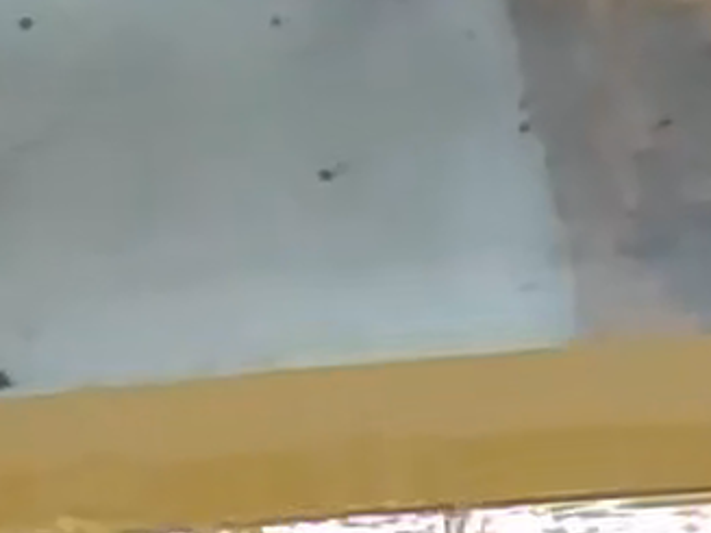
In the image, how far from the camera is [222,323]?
461 millimetres

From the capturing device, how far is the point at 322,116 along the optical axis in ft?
1.63

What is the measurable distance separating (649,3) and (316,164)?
114 millimetres

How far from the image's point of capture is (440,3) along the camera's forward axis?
1.697 feet

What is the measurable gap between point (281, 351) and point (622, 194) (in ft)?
0.35

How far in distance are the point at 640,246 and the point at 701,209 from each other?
2.2 cm

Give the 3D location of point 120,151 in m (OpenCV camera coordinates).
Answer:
(-0.067, -0.033, 0.491)

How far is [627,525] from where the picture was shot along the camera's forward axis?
1.129 ft

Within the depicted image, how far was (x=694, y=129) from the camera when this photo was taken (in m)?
0.50

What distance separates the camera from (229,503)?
342mm

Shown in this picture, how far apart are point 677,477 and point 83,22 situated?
246 millimetres

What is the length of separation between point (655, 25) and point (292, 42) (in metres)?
0.11

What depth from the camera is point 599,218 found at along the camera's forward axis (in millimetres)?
479

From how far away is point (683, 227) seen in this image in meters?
0.48

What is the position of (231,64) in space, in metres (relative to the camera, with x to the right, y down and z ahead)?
(-0.036, -0.059, 0.507)

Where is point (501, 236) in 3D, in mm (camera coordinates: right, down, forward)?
(39, -8, 475)

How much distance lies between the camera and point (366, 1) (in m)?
0.52
